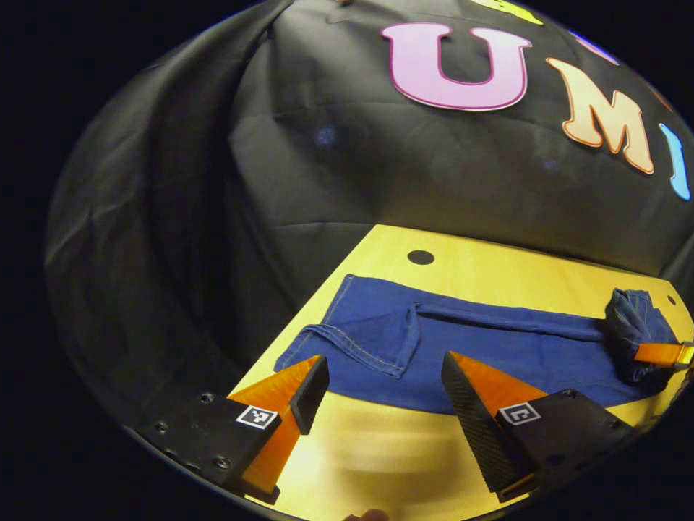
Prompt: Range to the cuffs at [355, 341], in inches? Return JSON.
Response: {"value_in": 10.5}

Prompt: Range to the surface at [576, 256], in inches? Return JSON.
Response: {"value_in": 14.2}

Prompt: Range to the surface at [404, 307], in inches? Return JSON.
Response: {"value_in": 12.1}

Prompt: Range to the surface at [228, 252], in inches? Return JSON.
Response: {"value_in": 24.4}

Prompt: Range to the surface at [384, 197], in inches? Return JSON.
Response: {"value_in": 20.3}

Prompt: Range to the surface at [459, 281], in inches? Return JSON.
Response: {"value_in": 14.7}

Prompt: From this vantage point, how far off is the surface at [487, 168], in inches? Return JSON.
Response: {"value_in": 14.5}

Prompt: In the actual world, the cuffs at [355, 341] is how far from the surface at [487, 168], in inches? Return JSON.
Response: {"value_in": 17.0}

